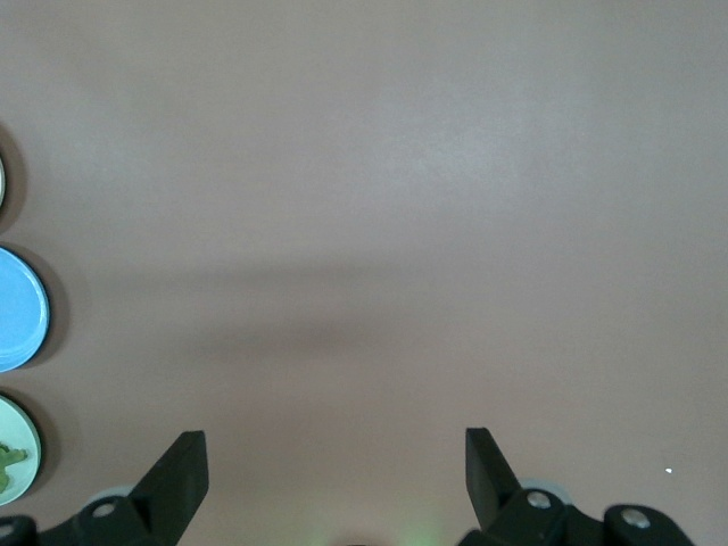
Query: Please tell me the depth of point <196, 515> as seen from the camera.
Result: approx. 28 inches
Query: Locate an empty blue plate and estimate the distance from the camera (inches).
Result: <17, 307>, 26 inches
